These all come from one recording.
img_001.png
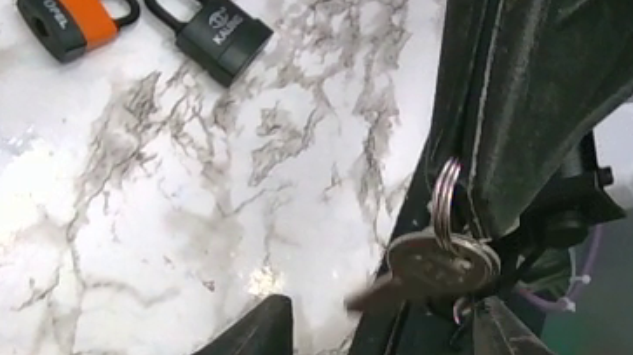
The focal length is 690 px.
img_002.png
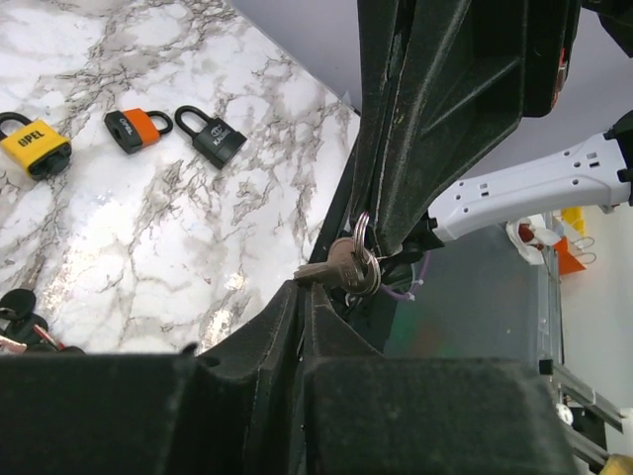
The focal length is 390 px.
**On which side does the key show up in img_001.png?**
right

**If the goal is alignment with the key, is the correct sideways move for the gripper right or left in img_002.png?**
left

